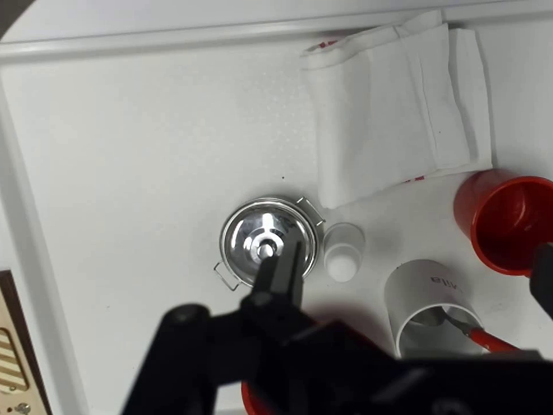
Operator: Estimate the distance that separates the folded cloth at column 393, row 115 and the red mug at column 514, row 225. Use mm. Format: JSON
Robot: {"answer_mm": 177}
Operator: Estimate the distance that separates the white tray at column 128, row 144 and the red-handled spoon at column 492, row 340. Use mm. Format: JSON
Robot: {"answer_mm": 399}
Operator: Estimate the distance that separates the lidded steel pot at column 261, row 230 and the white salt shaker at column 342, row 254. Use mm. Format: JSON
Robot: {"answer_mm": 85}
Operator: Quick check: width of the folded cloth at column 393, row 115 (mm)? Format: JSON
Robot: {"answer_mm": 170}
